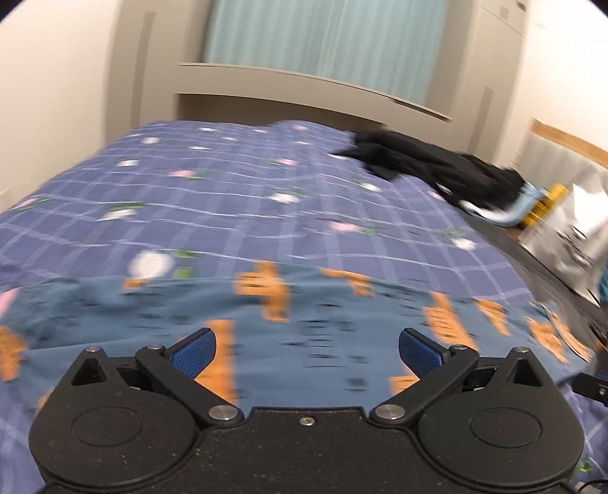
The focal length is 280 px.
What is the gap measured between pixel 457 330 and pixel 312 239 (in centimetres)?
21.9

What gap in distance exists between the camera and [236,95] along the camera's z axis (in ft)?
4.827

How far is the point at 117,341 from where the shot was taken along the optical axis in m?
0.186

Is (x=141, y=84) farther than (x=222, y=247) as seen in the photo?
Yes

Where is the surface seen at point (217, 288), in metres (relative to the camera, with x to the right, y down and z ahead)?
(-0.083, 0.024, 0.250)

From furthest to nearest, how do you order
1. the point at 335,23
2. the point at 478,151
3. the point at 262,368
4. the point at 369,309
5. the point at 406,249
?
1. the point at 478,151
2. the point at 335,23
3. the point at 406,249
4. the point at 369,309
5. the point at 262,368

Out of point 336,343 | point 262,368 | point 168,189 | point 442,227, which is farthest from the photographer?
point 442,227

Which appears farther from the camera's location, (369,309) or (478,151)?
(478,151)

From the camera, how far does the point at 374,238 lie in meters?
0.407

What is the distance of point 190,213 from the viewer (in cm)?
39.6

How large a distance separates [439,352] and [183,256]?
28.7cm

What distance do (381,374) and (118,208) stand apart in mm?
426

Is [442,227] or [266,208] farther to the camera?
[442,227]

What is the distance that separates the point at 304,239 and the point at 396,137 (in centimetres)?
76.3

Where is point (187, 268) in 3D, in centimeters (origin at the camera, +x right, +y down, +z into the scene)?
(-13.1, 0.6, 29.0)

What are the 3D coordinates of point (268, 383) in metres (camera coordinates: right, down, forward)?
(-0.029, 0.087, 0.192)

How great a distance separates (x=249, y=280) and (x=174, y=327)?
9.2 cm

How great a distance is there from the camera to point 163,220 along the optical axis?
1.181 ft

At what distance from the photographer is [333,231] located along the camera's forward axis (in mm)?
407

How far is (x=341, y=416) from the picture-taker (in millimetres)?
58

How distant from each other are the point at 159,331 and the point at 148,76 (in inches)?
71.72

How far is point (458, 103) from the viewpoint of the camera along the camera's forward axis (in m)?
1.574

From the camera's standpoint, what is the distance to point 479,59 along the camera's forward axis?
1366 millimetres
